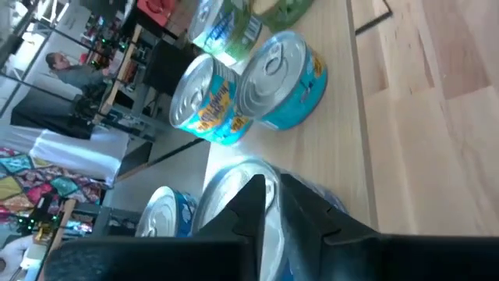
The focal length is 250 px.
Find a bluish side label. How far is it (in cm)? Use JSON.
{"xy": [290, 113], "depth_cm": 21.0}
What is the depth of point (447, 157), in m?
0.25
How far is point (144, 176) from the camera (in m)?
3.70
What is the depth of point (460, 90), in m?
0.27
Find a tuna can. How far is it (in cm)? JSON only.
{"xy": [165, 222], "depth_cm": 19.8}
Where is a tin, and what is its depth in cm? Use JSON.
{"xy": [279, 12], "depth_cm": 27.6}
